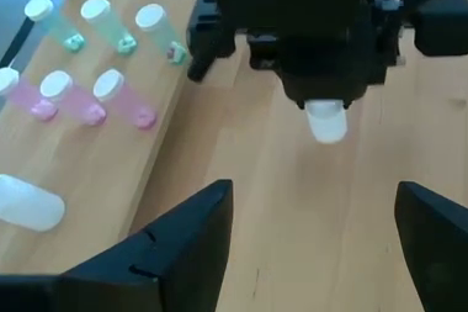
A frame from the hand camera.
1. Making a two-panel strip of the small white cylindrical bottle seen at column 326, row 112 and the small pink white-capped medicine bottle seen at column 74, row 100 arranged as they are in the photo, which panel goes on the right, the small pink white-capped medicine bottle seen at column 74, row 100 or the small white cylindrical bottle seen at column 326, row 112?
The small white cylindrical bottle
2. Drawing a vertical divider line midway between the small pink white-capped medicine bottle seen at column 74, row 100 and the white ribbed cap seen at column 3, row 80, which side of it is the small pink white-capped medicine bottle seen at column 74, row 100 on, left or right?
Right
3. In a mirrored copy of this image, which would be further right, the white ribbed cap seen at column 3, row 80 or the small white cylindrical bottle seen at column 326, row 112?
The white ribbed cap
